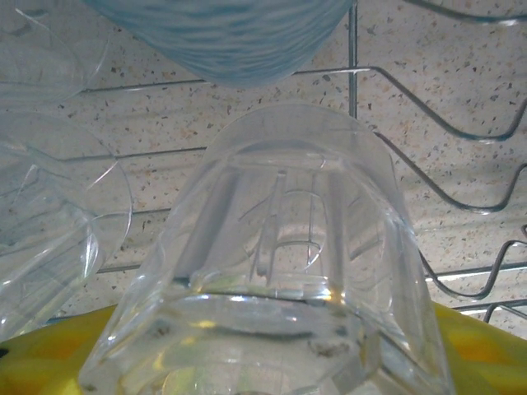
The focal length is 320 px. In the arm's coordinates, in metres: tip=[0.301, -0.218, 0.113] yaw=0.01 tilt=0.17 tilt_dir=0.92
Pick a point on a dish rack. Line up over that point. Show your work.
Dish rack: at (474, 304)
Where the gripper would land: (250, 197)
Error right in the image ≈ 0.159 m
Error up in the image ≈ -0.086 m
Image right, in the arm's axes = (cos(yaw), sin(yaw)) = (cos(0.01), sin(0.01)) = (1.000, 0.010)
Image up, in the arm's axes = (-sin(yaw), cos(yaw)) = (-0.010, 1.000)
Move = error right · image right + error up · image up = 0.159 · (1.000, 0.010) + (-0.086) · (-0.010, 1.000) = (0.160, -0.084) m
Target = tip + move = (0.301, -0.218) + (0.160, -0.084) = (0.461, -0.302) m
Length of the move = √(0.160² + (-0.084)²) = 0.181 m
Lined up already (within 0.02 m)? 0.181 ≥ 0.02, so no
